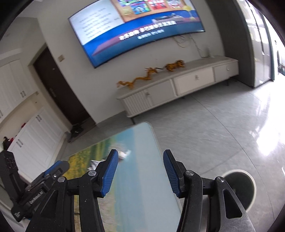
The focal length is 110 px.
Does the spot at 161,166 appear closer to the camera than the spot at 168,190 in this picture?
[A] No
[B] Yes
[A] No
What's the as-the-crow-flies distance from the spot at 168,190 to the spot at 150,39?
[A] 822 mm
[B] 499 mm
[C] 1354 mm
[C] 1354 mm
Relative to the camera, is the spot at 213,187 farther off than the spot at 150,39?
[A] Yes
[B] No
[B] No
